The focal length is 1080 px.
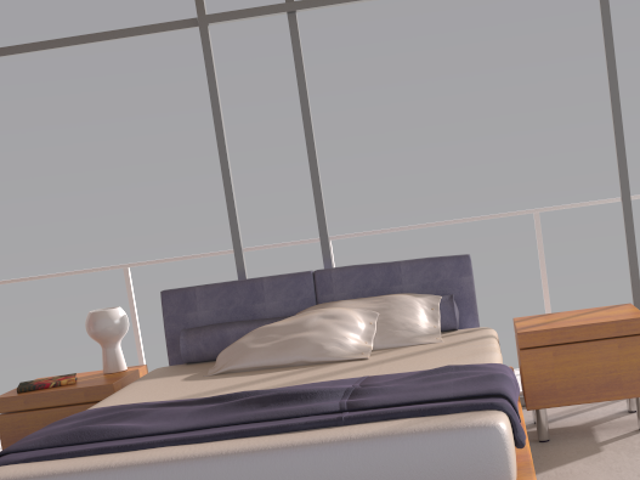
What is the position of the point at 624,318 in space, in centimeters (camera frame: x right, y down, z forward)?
(146, 38, 505)

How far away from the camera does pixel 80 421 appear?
424cm

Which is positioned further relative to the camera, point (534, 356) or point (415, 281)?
point (415, 281)

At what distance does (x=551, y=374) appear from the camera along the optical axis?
201 inches

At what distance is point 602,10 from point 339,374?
8.67 ft

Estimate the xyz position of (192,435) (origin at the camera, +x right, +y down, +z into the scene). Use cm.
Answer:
(-44, 67, 370)

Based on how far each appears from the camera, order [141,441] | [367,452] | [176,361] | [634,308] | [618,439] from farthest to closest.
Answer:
[176,361] → [634,308] → [618,439] → [141,441] → [367,452]

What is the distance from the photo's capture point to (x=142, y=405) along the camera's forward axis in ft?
14.4

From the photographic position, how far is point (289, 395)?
155 inches

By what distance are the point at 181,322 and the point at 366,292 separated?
1.01 m

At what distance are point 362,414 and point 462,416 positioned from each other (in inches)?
13.6

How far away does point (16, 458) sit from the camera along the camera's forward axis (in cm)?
381

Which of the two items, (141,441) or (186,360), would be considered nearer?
(141,441)

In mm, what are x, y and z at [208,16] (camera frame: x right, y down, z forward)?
(-614, -1237, 6171)

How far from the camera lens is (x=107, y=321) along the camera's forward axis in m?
5.73

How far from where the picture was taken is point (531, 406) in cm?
512

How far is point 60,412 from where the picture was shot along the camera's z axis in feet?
17.9

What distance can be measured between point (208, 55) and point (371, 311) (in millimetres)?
1840

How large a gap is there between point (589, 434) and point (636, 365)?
44 cm

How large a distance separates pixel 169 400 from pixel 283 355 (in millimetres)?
659

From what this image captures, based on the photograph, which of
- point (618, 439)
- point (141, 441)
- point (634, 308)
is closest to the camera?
point (141, 441)

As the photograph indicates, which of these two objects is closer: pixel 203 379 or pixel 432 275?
pixel 203 379

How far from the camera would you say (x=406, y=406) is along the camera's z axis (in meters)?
3.68
